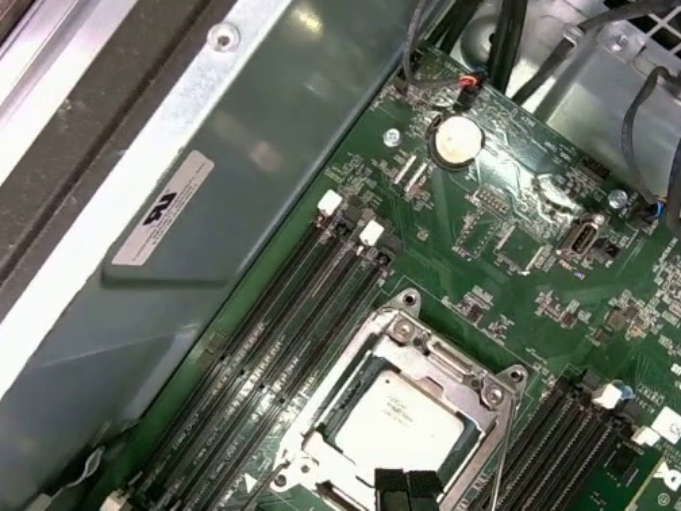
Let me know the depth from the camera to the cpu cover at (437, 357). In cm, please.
I'd estimate 21.9 cm.

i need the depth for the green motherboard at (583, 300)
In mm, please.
It's about 224 mm away.

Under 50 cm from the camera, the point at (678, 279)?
Yep.

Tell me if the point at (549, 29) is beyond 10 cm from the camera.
Yep.

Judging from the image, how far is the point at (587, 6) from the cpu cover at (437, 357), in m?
It comes to 0.176 m.

